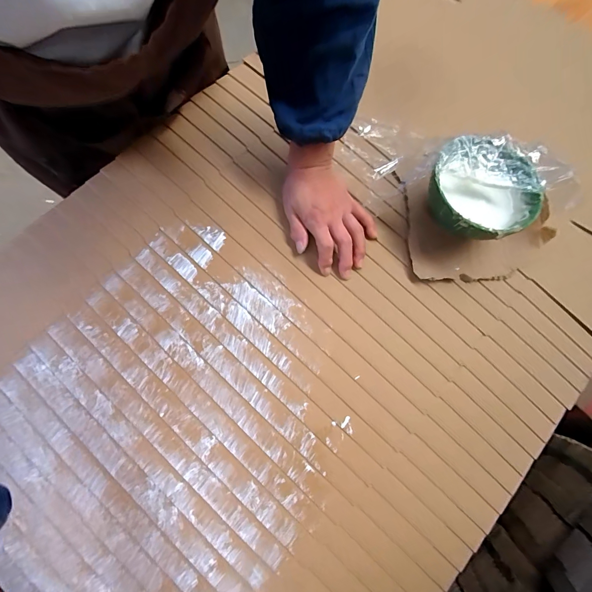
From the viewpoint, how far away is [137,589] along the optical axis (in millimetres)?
359

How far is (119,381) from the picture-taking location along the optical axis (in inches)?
15.83

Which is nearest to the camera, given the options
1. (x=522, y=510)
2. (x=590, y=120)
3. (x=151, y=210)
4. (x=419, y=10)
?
(x=151, y=210)

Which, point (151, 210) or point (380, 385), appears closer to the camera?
point (380, 385)

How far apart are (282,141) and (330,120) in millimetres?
133

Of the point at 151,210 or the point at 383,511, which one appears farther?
the point at 151,210

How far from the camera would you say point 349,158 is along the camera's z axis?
485 millimetres

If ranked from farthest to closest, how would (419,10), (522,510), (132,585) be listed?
(419,10) → (522,510) → (132,585)

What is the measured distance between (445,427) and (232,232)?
1.206 ft

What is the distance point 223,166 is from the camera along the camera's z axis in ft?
1.575

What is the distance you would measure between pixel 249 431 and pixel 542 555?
51.2 centimetres

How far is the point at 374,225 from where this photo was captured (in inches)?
17.76

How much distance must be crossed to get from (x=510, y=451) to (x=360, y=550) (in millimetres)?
215

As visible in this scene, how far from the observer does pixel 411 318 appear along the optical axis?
43.1 cm

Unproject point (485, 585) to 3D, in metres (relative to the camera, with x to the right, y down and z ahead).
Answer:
(0.307, 0.470, 0.537)

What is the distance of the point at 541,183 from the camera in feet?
1.314

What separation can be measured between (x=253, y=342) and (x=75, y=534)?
287 mm

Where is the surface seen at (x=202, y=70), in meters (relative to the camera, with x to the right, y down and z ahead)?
(-0.139, -0.334, 0.490)

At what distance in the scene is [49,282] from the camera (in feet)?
1.415

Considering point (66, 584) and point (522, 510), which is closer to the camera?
point (66, 584)

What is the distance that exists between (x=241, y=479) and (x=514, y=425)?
0.338 metres

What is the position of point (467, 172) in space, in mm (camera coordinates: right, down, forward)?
(210, -151, 406)

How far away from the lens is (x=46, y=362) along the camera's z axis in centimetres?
40.8
